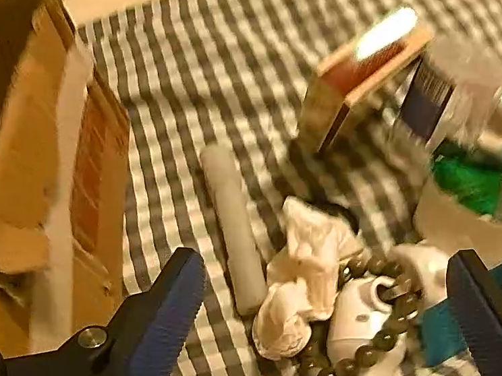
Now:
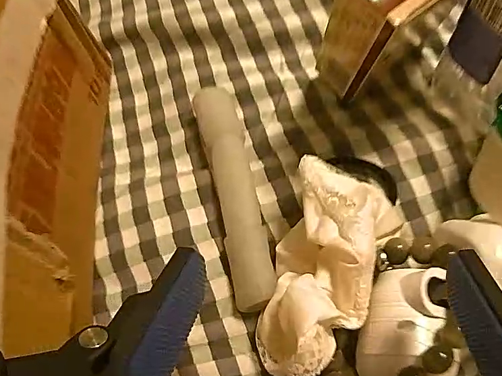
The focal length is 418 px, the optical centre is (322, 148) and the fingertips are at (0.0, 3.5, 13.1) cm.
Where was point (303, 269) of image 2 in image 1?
[286, 280]
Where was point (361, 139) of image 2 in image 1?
[331, 185]
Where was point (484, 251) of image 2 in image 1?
[419, 265]
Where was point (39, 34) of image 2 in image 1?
[83, 101]
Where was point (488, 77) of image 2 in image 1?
[429, 134]
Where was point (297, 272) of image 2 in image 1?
[282, 282]
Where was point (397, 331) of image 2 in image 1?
[356, 322]
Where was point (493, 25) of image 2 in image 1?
[431, 96]
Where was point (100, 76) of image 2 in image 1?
[123, 131]
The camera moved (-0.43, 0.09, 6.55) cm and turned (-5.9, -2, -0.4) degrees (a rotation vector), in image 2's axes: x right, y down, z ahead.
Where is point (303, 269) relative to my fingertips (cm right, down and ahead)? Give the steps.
Match in image 1: (286, 280)
Lens distortion: too large to triangulate
Depth ≈ 16.6 cm
Right of the camera ≈ -0.8 cm
Down from the camera ≈ 5.0 cm
Offset = (right, down, depth) - fingertips = (-0.8, 5.0, 16.6) - (0.0, 3.5, 13.1) = (-0.8, 1.5, 3.5) cm
Would the fingertips close on that exact spot? no
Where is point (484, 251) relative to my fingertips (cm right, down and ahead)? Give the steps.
Match in image 1: (419, 265)
Lens distortion: too large to triangulate
Depth ≈ 15.5 cm
Right of the camera ≈ 6.5 cm
Down from the camera ≈ 4.1 cm
Offset = (right, down, depth) - fingertips = (6.5, 4.1, 15.5) - (0.0, 3.5, 13.1) = (6.5, 0.6, 2.4) cm
Would the fingertips close on that exact spot? no
